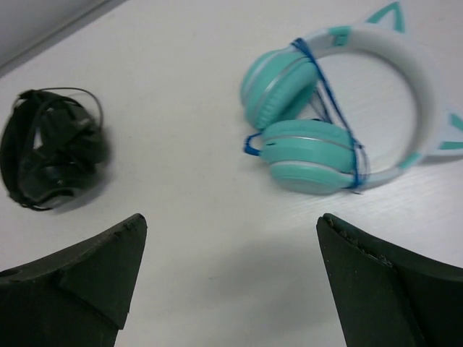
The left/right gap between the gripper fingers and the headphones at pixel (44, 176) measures 8.4 inches to the left.
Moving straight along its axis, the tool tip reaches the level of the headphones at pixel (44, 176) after 5.2 inches.
